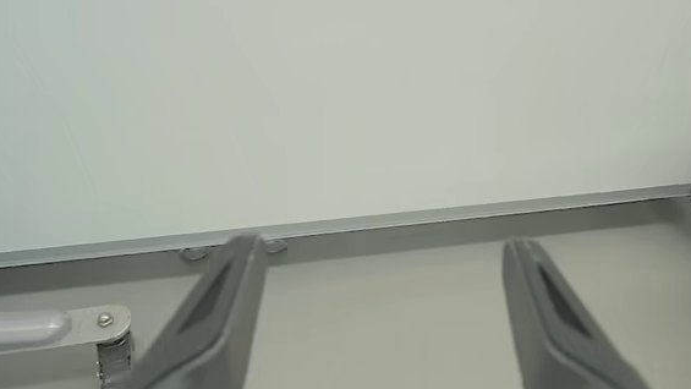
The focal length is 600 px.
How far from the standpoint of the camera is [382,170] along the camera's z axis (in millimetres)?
673

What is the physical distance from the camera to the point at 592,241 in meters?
0.789

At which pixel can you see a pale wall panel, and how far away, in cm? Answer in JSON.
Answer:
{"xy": [317, 23], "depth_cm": 56.7}

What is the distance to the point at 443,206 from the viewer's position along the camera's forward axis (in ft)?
2.355

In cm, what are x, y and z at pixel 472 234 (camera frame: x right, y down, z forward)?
(17.3, 5.4, 80.0)

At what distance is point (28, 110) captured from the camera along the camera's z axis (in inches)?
22.35

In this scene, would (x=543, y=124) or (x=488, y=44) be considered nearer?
(x=488, y=44)

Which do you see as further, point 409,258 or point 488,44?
point 409,258

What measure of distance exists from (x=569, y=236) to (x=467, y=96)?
0.287 m

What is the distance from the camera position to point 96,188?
2.061ft

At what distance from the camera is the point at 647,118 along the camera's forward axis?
694mm

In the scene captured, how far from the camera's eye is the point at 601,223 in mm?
820

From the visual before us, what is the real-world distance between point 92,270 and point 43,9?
345 mm

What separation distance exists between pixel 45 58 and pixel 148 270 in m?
0.299

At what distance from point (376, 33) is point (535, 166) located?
26.3 cm

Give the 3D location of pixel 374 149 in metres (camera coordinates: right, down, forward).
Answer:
(0.033, -0.049, 0.656)

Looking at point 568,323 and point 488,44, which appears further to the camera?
point 488,44

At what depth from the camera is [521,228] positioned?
80.8 cm
